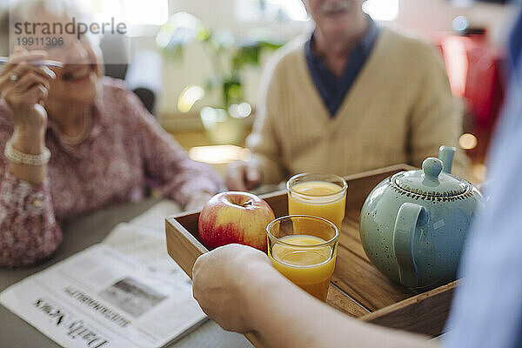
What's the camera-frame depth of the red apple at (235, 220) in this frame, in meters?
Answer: Close to 0.799 m.
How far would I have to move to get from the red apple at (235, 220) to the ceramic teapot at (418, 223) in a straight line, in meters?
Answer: The distance is about 0.201 m.
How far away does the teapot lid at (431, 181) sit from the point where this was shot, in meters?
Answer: 0.751 m from the camera.
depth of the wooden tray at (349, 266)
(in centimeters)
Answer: 83.7 cm.
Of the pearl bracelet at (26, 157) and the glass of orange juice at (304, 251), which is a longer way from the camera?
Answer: The pearl bracelet.
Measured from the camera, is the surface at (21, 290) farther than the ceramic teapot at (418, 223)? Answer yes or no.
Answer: Yes.
